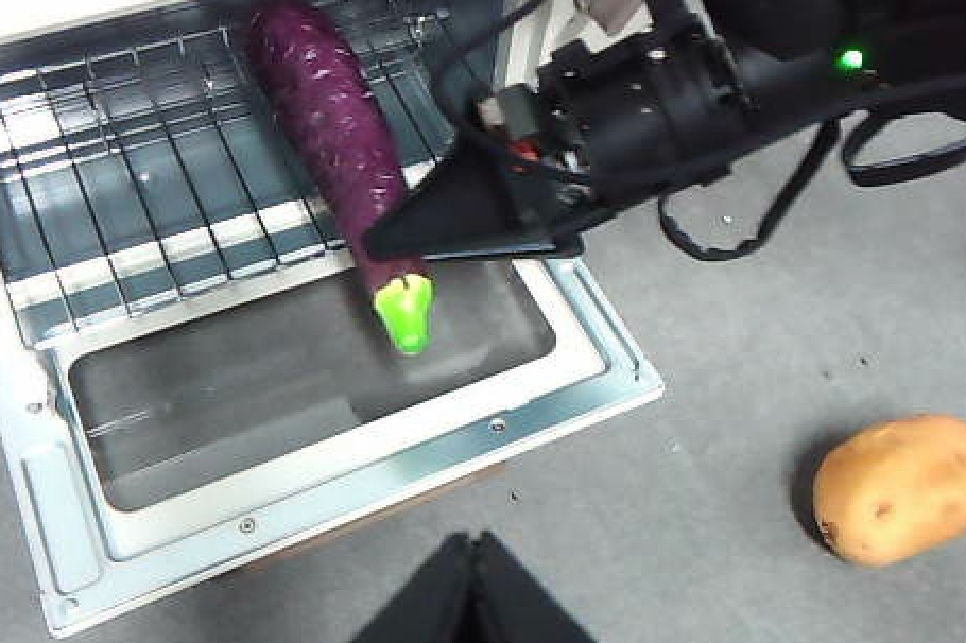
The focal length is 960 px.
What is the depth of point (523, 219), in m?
0.355
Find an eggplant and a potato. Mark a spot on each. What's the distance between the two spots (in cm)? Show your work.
Eggplant: at (306, 66), depth ≈ 47.9 cm
Potato: at (913, 480), depth ≈ 44.0 cm
Difference in the image plane ≈ 34.7 cm
Depth difference = 47.9 - 44.0 = 3.9 cm
Distance = sqrt(difference in the image plane^2 + depth difference^2) = sqrt(34.7^2 + 3.9^2) = 34.9 cm
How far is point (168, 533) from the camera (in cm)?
41.1
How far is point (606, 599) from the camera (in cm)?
45.9
